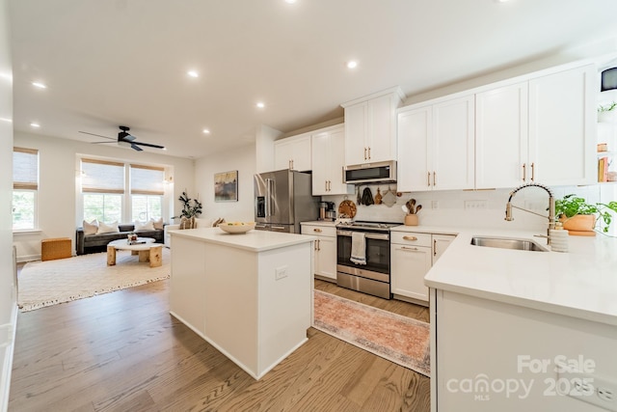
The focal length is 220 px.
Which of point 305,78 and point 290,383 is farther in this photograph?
point 305,78

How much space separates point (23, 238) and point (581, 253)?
27.5 ft

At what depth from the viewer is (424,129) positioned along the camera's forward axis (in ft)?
9.34

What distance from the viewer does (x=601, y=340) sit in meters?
0.62

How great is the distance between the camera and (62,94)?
3.15 metres

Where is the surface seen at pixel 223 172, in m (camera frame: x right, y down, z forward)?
(-2.51, -0.99, 6.55)

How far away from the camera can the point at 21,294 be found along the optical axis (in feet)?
9.71

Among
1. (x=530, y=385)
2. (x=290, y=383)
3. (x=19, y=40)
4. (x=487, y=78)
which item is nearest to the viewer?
(x=530, y=385)

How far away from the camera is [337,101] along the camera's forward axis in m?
3.40

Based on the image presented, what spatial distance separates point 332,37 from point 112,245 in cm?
528

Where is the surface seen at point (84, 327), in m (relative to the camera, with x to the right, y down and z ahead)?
(-2.21, 1.20, 2.20)

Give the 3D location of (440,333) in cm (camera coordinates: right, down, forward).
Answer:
(51, 49, 86)

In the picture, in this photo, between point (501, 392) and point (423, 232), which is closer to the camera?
point (501, 392)

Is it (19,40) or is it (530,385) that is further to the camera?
(19,40)

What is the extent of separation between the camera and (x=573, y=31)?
2023 millimetres

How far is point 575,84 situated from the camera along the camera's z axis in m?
2.08

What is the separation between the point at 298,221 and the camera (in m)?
3.74

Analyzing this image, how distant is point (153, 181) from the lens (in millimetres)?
6973

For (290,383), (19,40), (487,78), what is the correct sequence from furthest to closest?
1. (487,78)
2. (19,40)
3. (290,383)

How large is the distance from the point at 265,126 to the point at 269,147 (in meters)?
0.39

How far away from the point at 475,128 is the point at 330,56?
183 cm

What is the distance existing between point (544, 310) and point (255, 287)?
55.5 inches

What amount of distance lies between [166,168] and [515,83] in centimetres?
838
